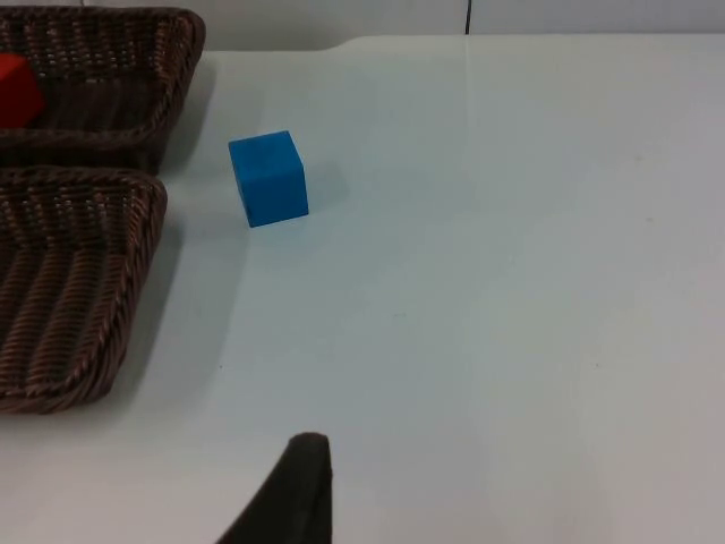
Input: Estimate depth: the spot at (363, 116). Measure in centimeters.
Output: 63.8 cm
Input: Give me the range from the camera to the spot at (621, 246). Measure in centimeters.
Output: 52.4 cm
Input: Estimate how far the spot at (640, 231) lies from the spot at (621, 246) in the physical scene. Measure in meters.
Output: 0.024 m
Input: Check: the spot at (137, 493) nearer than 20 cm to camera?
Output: Nope
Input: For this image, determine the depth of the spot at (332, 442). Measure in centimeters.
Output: 42.4 cm
